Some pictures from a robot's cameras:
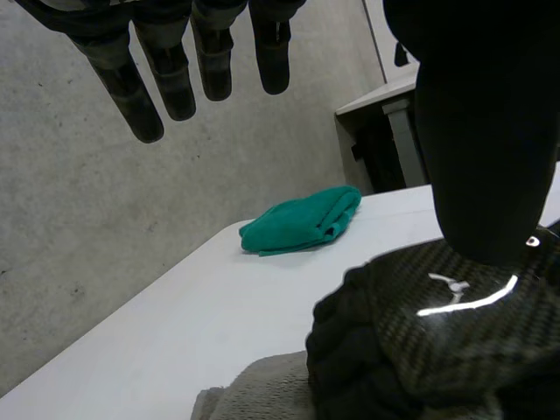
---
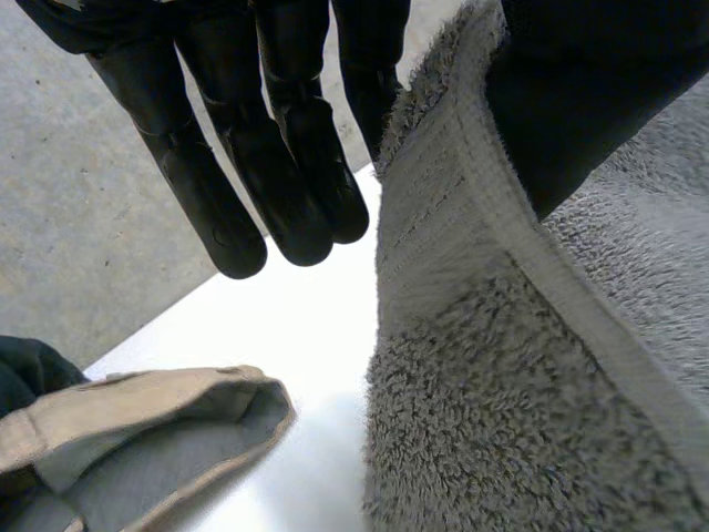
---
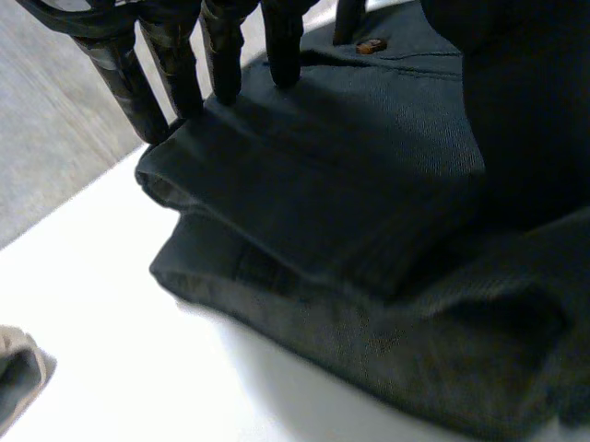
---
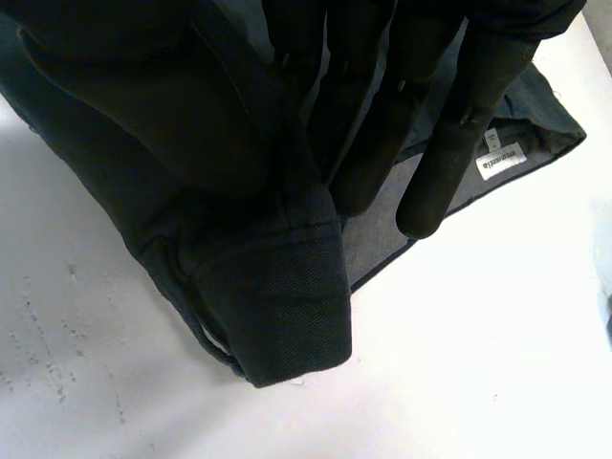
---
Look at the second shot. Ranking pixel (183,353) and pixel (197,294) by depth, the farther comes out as pixel (197,294).
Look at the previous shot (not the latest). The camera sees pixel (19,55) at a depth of 48.8 cm.
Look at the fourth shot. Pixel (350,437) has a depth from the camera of 16.8 cm.
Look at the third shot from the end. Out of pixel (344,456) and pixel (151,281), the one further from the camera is pixel (151,281).
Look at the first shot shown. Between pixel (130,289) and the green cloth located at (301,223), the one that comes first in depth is the green cloth located at (301,223).
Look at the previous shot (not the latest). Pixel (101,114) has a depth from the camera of 56.1 cm.
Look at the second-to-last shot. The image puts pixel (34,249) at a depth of 42.8 cm.
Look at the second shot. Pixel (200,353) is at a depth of 44.4 cm.
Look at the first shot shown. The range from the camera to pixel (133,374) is 43.8 cm.
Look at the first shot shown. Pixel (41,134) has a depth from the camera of 62.3 cm.
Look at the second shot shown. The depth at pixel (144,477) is 23.9 cm.
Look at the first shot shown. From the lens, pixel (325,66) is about 172.0 cm away.
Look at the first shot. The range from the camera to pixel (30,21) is 63.7 cm.
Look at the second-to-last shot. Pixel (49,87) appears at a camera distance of 51.4 cm.
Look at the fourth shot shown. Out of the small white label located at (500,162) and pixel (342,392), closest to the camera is pixel (342,392).
